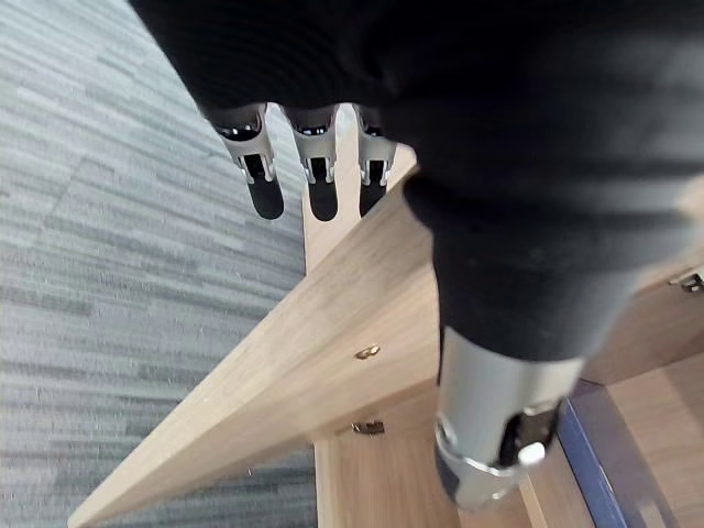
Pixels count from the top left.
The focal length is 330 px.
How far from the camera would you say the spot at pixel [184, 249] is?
about 82.6 cm
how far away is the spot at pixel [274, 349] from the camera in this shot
about 12.3 cm
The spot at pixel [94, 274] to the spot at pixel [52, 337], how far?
about 14.5 cm
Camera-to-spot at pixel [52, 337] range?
about 55.9 cm
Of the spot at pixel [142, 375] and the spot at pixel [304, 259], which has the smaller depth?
the spot at pixel [142, 375]
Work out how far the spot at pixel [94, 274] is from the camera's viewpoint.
about 65.9 cm
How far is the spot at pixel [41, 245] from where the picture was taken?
about 62.8 cm
